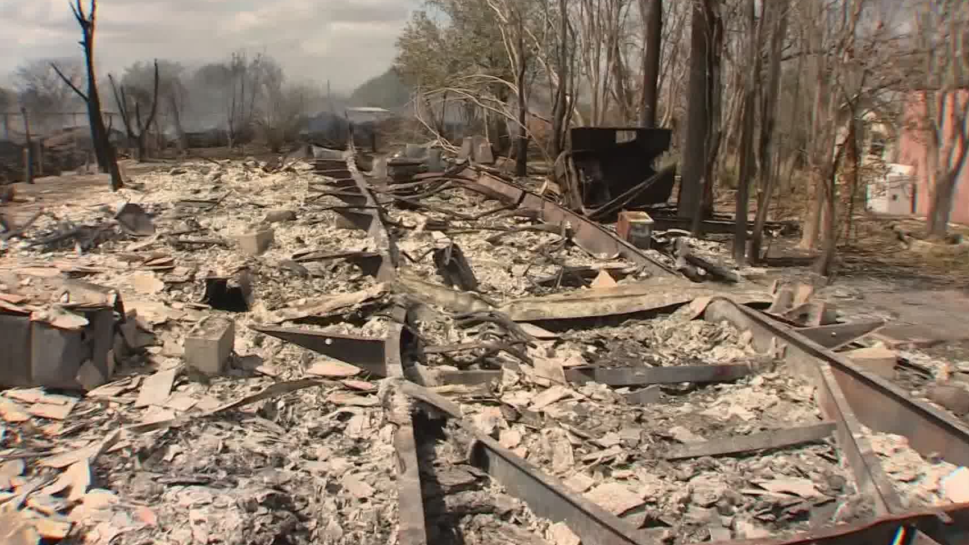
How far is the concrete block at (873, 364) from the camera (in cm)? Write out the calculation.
Opposite edges: (841, 352), (895, 376)
Real span ≈ 39.7 cm
Apparent span = √((895 − 841)² + (376 − 352)²) = 59 px
Focal length ≈ 750 px
Distance = focal length × real span / apparent span = 750 × 39.7 / 59 = 504.7 cm
